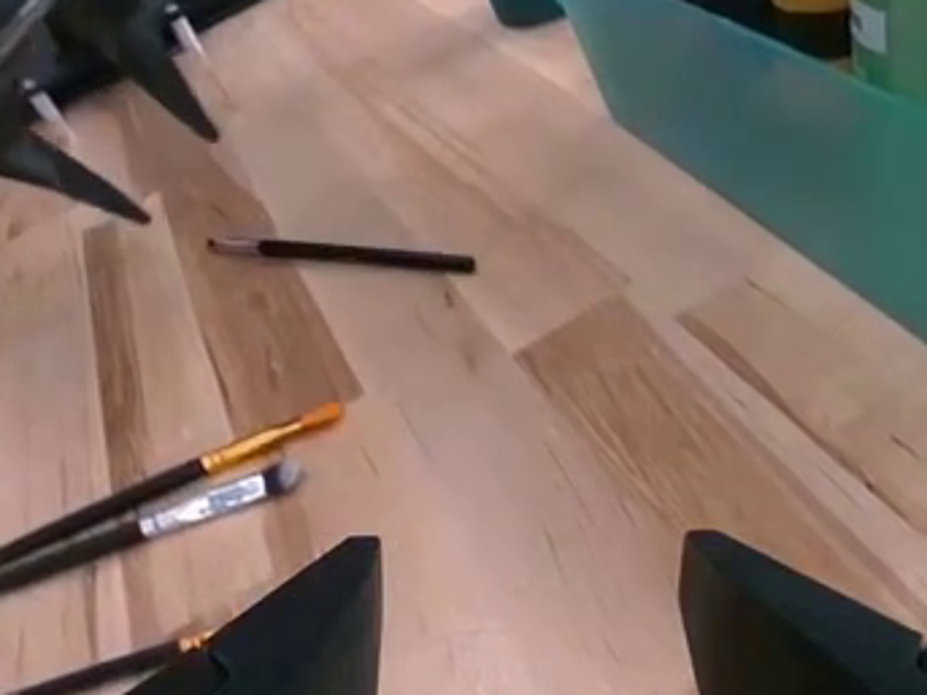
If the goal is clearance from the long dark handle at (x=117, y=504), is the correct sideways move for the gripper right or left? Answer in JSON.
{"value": "right"}
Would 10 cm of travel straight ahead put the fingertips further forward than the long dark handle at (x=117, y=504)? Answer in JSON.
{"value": false}
